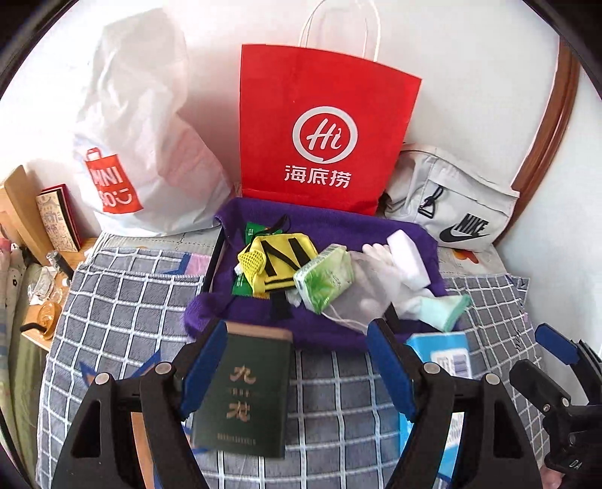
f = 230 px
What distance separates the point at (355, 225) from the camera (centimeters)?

The depth is 36.7cm.

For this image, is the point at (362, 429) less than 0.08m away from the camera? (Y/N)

N.

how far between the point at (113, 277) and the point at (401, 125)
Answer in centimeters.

I get 46.4cm.

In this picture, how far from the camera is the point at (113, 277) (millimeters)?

Around 263mm.

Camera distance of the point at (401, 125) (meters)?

It's about 0.251m away.

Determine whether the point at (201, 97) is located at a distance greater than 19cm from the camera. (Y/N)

Y.

